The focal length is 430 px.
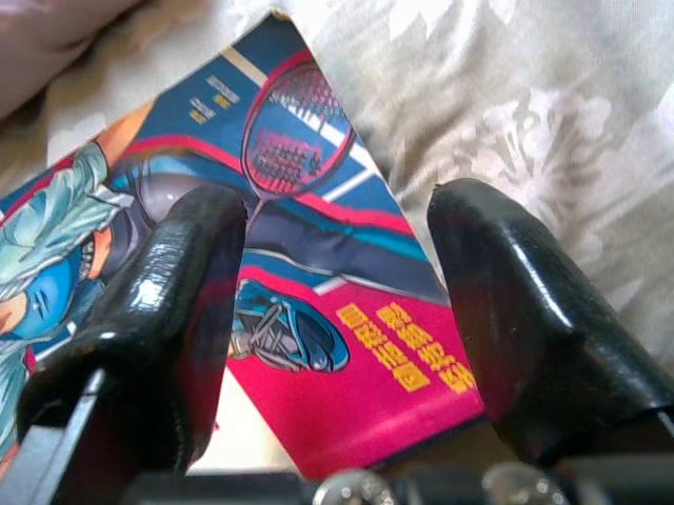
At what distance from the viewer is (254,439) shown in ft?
0.35

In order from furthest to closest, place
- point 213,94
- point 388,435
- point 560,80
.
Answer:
point 213,94 → point 560,80 → point 388,435

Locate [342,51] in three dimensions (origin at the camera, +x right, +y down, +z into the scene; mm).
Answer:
(4, -77, 162)

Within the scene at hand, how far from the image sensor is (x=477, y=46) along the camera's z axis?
0.459 ft

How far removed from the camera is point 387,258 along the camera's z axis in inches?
4.48

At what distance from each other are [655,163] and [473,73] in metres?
0.06

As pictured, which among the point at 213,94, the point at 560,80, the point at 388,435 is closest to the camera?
the point at 388,435

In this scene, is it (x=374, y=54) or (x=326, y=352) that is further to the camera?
(x=374, y=54)

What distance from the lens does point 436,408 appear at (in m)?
0.10

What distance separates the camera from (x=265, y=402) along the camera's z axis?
0.360 feet

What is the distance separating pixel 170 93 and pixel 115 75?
0.226ft

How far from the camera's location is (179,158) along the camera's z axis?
0.492ft

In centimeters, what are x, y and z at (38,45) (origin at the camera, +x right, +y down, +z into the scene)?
(-14.2, -9.8, 20.3)

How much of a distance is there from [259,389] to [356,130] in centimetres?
8.8

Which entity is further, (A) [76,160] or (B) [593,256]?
(A) [76,160]

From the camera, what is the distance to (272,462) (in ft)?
0.34

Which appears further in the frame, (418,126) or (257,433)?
(418,126)

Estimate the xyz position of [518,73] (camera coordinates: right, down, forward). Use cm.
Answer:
(5.8, -5.5, 13.0)

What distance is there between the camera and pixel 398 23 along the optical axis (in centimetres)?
15.8

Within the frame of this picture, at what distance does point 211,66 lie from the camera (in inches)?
6.12

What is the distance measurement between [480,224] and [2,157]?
0.23 m

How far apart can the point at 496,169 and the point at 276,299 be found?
0.240 ft

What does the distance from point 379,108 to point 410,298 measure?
0.233 feet
